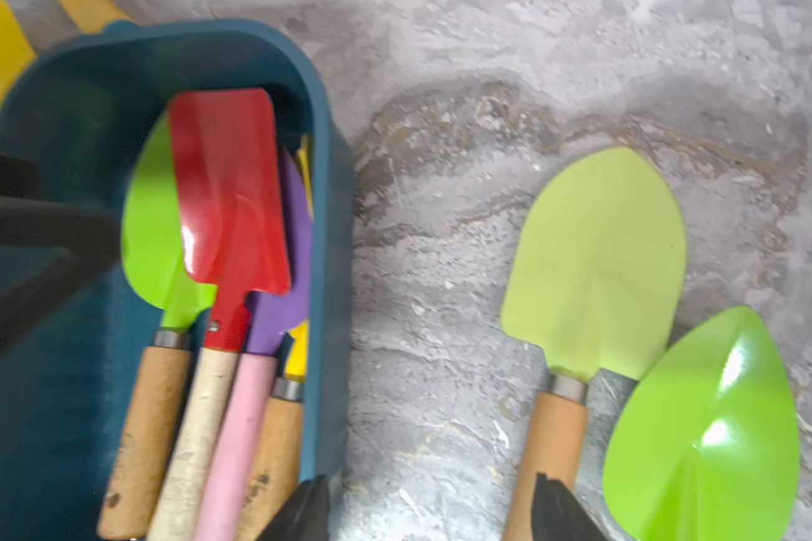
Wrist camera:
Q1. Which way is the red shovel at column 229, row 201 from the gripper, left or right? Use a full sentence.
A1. To reach the red shovel at column 229, row 201, the hand has to go left.

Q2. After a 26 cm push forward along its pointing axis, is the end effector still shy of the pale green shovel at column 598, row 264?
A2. Nope.

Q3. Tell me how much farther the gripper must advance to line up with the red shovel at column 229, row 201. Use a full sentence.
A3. Looking down the gripper's axis, the fingertips are behind the red shovel at column 229, row 201 by 13.9 cm.

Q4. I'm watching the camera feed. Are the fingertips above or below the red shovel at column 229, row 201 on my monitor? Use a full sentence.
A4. In the 2D image, the fingertips are below the red shovel at column 229, row 201.

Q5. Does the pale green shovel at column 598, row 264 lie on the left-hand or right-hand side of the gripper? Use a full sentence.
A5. To line up with the pale green shovel at column 598, row 264, the gripper must shift right.

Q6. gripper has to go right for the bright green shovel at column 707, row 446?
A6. Yep.

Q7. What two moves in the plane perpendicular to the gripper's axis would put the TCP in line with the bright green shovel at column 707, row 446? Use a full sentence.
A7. In the gripper frame, pointing the fingers straight at the bright green shovel at column 707, row 446 calls for a shift of 11.7 cm right and 5.7 cm down.

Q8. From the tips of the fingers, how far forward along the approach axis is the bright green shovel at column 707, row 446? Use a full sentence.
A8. Depth-wise, along the approach, the bright green shovel at column 707, row 446 lies in front of the fingers by 6.6 cm.

